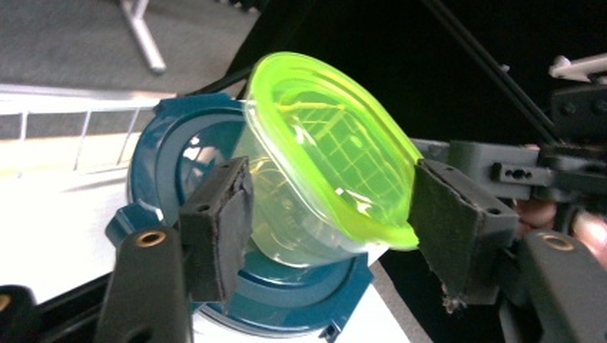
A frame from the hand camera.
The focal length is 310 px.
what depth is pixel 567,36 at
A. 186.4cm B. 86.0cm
B
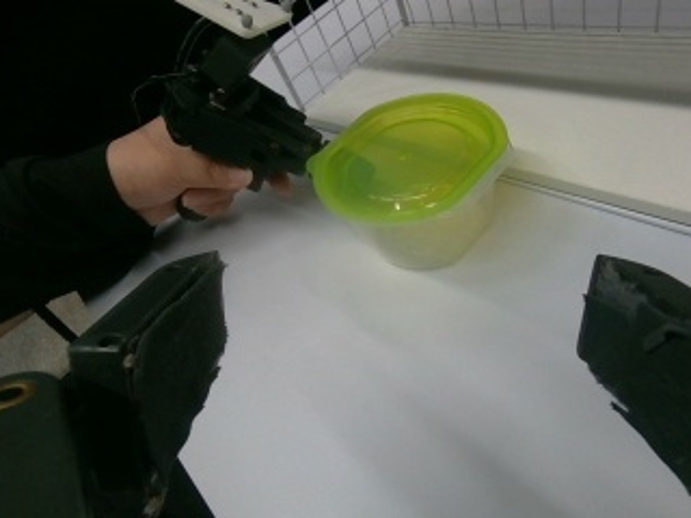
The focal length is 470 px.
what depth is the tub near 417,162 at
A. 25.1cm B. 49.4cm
A
